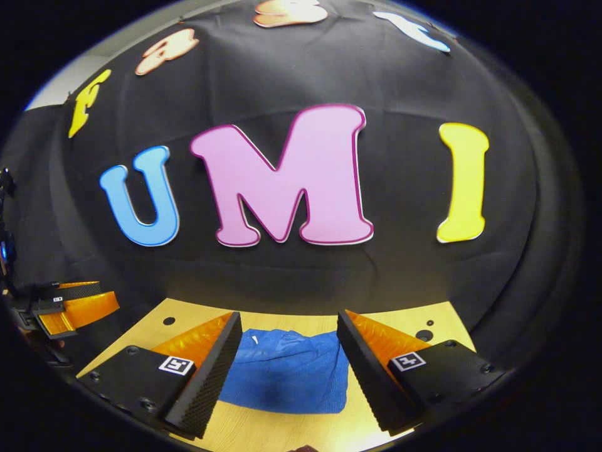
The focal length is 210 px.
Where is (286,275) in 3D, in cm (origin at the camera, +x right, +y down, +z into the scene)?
(-3.4, 14.4, 49.4)

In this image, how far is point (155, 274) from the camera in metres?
0.587

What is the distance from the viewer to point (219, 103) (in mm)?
312

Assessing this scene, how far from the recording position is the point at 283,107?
0.308 metres

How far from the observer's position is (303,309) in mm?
565

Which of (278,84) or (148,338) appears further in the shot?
(148,338)

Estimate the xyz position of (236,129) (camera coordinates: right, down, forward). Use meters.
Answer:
(-0.118, -0.214, 0.331)

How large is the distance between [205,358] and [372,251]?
410mm

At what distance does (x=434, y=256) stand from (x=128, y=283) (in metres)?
1.102

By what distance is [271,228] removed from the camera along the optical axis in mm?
419

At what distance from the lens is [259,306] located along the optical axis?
0.584 m

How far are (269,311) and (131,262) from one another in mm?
580

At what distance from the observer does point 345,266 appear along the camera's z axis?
0.455 m

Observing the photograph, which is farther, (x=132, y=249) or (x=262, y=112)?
(x=132, y=249)

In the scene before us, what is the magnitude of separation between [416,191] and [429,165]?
0.222ft

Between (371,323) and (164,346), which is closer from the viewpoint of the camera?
(164,346)

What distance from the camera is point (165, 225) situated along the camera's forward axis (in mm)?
450

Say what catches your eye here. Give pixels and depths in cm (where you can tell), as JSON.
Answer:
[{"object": "garment", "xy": [288, 370], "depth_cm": 35.4}, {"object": "tabletop", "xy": [275, 427]}]
